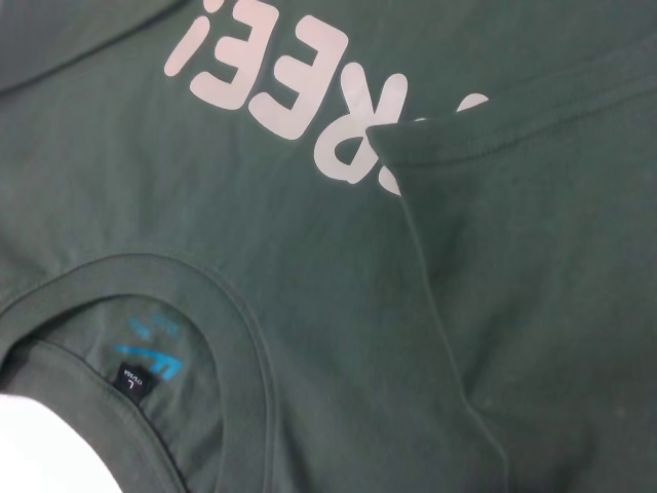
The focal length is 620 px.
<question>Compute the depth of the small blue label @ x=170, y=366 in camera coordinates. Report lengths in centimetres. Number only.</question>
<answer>28.1</answer>
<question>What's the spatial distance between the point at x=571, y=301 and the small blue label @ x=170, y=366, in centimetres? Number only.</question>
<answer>17.2</answer>
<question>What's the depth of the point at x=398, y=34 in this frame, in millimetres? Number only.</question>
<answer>276</answer>
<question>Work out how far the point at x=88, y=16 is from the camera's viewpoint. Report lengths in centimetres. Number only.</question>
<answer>36.5</answer>
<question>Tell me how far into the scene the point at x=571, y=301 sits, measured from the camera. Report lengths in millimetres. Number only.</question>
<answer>216</answer>
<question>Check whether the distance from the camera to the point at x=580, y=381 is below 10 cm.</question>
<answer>no</answer>
